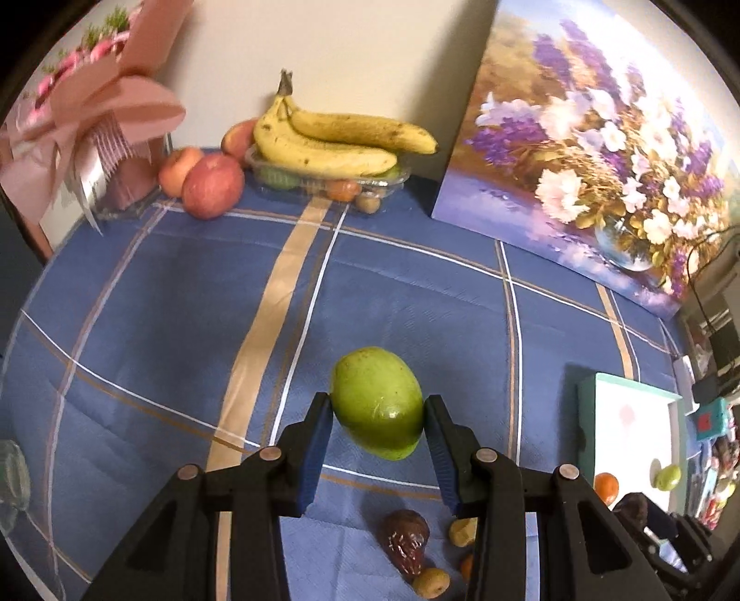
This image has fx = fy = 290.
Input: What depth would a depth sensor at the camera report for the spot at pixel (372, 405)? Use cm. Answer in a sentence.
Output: I'd estimate 9.9 centimetres.
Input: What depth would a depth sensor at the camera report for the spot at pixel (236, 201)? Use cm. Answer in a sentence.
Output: I'd estimate 27.8 centimetres.
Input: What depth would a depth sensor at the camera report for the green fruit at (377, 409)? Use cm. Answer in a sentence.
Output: I'd estimate 9.9 centimetres.
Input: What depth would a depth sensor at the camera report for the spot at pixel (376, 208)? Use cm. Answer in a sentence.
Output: I'd estimate 30.7 centimetres.
